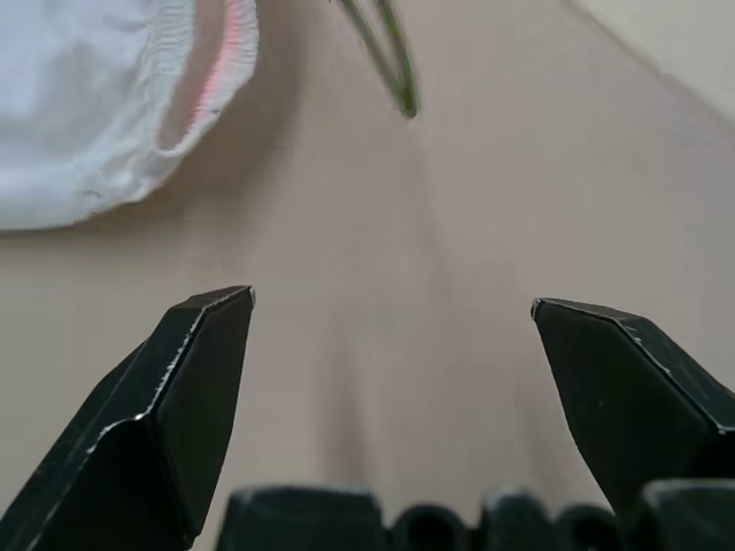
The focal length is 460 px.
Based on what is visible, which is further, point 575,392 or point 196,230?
point 196,230

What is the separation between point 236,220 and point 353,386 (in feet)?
0.292

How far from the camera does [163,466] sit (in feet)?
0.192

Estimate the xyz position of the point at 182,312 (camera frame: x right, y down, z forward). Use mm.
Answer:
(-29, 7, 73)

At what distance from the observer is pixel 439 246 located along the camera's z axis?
0.678 feet

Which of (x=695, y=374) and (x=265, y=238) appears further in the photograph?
(x=265, y=238)

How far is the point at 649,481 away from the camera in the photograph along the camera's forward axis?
65 millimetres

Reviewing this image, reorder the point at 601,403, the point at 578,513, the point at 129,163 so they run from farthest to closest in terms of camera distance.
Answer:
the point at 129,163 > the point at 601,403 > the point at 578,513

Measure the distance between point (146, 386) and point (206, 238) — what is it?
0.149 metres

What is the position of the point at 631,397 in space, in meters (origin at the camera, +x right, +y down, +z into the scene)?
(0.041, 0.019, 0.068)

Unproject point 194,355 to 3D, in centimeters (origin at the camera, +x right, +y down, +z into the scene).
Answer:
(-2.4, 1.2, 6.6)

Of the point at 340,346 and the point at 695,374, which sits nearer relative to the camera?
the point at 695,374

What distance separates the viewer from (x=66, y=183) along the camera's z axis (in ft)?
0.620

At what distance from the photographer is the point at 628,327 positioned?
72 mm

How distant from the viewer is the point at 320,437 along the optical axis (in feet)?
0.577

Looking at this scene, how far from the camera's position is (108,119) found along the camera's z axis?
19.4 cm

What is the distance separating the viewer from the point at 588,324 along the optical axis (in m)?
0.081

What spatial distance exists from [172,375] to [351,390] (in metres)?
0.129

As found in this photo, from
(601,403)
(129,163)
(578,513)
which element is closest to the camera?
(578,513)

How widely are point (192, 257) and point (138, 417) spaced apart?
5.85 inches

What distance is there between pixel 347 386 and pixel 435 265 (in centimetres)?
6.5

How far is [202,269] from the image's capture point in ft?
0.634
